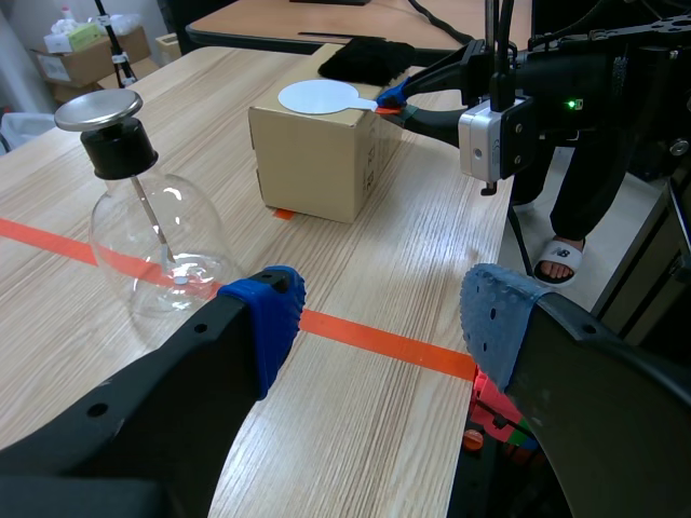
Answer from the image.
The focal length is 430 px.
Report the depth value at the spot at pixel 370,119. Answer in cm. ~37.1 centimetres
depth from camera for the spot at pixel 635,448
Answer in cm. ~7.6 centimetres
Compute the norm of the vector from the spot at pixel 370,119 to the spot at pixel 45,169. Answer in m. ~0.402 metres
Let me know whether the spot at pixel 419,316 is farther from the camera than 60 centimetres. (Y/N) N
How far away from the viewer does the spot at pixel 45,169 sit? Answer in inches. ~19.7 inches
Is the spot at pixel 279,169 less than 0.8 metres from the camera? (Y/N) Y
